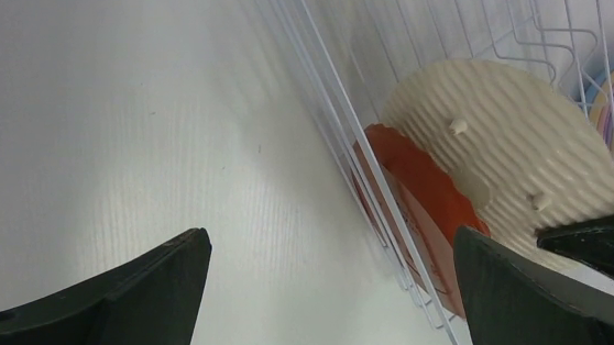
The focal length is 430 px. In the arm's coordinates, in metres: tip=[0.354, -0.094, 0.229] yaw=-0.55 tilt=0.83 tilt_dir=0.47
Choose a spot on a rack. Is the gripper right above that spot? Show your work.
Rack: pixel (366, 1)
Going straight down, the gripper lands at: (195, 165)
Error right in the picture ≈ 0.152 m
Error up in the picture ≈ 0.132 m
Picture right, in the arm's axes = (cos(yaw), sin(yaw)) = (cos(-0.55), sin(-0.55)) = (0.853, -0.523)
Picture up, in the arm's axes = (-sin(yaw), cos(yaw)) = (0.523, 0.853)
Move = error right × picture right + error up × picture up = 0.152 × (0.853, -0.523) + 0.132 × (0.523, 0.853) = (0.199, 0.033) m
Target = tip + move = (0.354, -0.094) + (0.199, 0.033) = (0.553, -0.061) m
Length of the move = √(0.199² + 0.033²) = 0.202 m
Lined up (within 0.02 m)? 0.202 ≥ 0.02, so no
